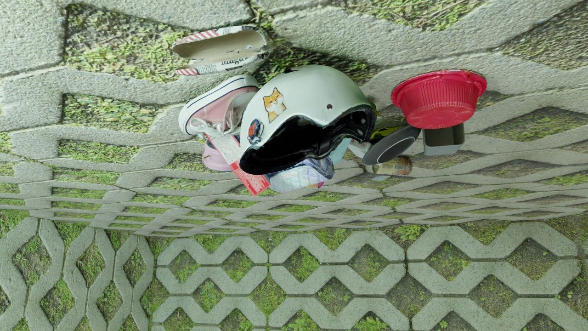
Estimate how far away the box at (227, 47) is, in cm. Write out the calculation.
Edge pixels: (176, 69), (270, 51)
Physical size: about 15.8 cm
Size in pixels = sqrt((270 - 176)^2 + (69 - 51)^2) = 96 px
Focal length: about 420 px
Distance = focal length * physical size / size in pixels = 420 * 15.8 / 96 = 69.1 cm
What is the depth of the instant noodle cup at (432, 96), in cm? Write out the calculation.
Edge pixels: (391, 100), (486, 84)
Physical size: about 20.3 cm
Size in pixels = sqrt((486 - 391)^2 + (100 - 84)^2) = 96 px
Distance = focal length * physical size / size in pixels = 420 * 20.3 / 96 = 88.8 cm
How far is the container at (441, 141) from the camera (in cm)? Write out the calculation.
Edge pixels: (423, 139), (465, 139)
Physical size: about 10.2 cm
Size in pixels = 465 - 423 = 42 px
Distance = focal length * physical size / size in pixels = 420 * 10.2 / 42 = 102.0 cm
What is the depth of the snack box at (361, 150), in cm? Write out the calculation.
Edge pixels: (350, 139), (370, 148)
Physical size: about 6.2 cm
Size in pixels = sqrt((370 - 350)^2 + (148 - 139)^2) = 22 px
Distance = focal length * physical size / size in pixels = 420 * 6.2 / 22 = 118.4 cm
